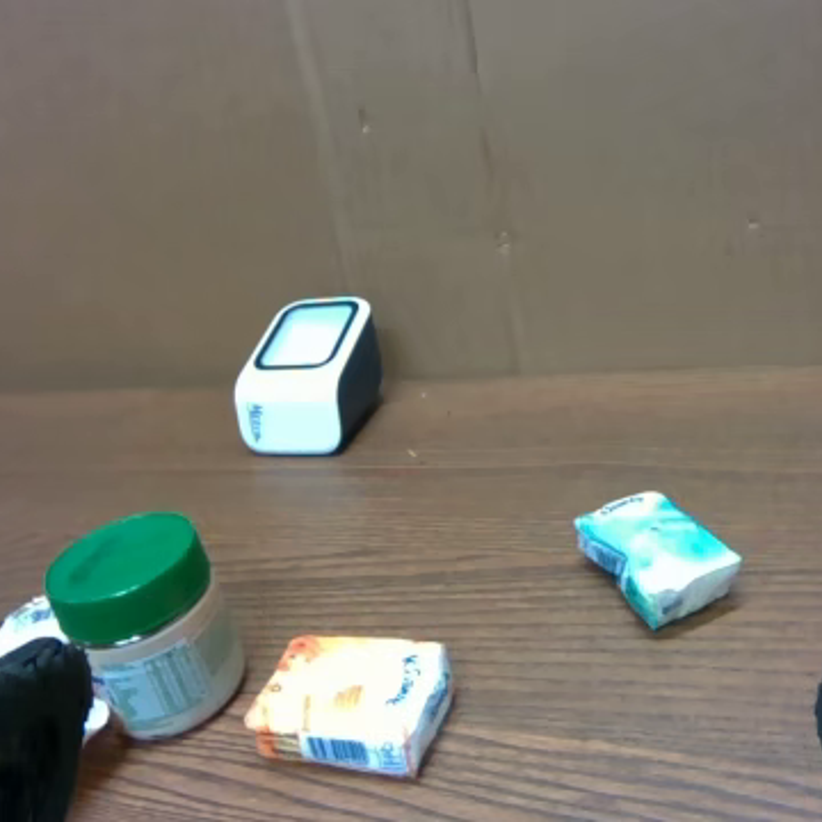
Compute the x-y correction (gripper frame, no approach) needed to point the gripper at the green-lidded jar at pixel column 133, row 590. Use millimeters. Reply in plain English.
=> The alignment correction needed for the green-lidded jar at pixel column 133, row 590 in the gripper frame is 139mm left and 124mm down.
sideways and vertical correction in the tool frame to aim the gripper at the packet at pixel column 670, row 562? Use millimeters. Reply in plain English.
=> The alignment correction needed for the packet at pixel column 670, row 562 in gripper coordinates is 93mm right and 138mm down.
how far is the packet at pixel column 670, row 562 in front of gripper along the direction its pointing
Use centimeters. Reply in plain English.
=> The fingertips would draw even with the packet at pixel column 670, row 562 after a forward move of 21.4cm.
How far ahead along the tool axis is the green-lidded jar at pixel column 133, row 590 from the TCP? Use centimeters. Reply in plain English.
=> The approach-axis offset between the TCP and the green-lidded jar at pixel column 133, row 590 is 17.3cm.
